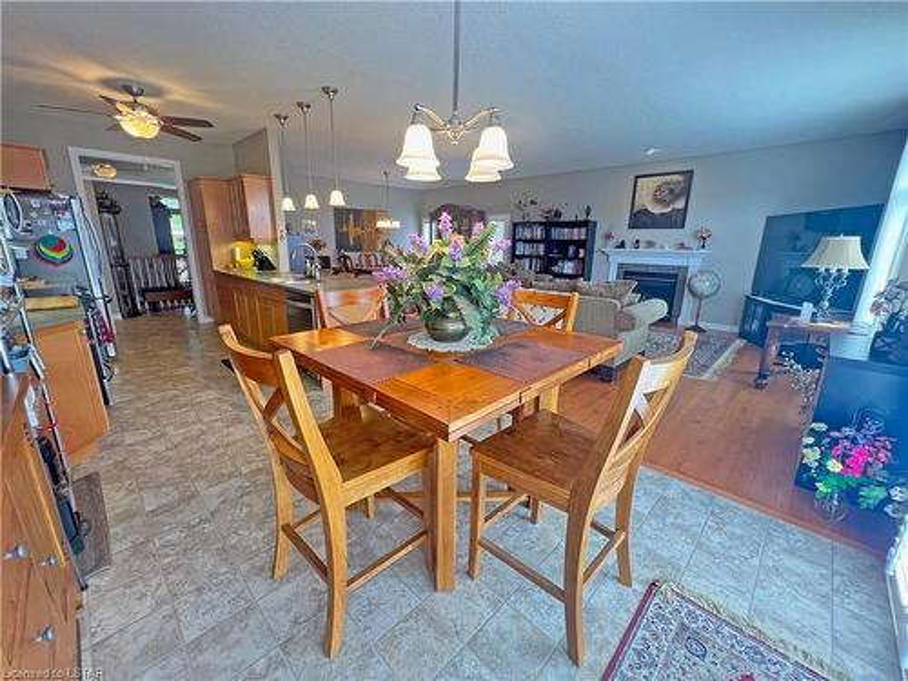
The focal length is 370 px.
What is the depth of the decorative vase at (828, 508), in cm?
176.8
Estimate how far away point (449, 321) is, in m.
1.479
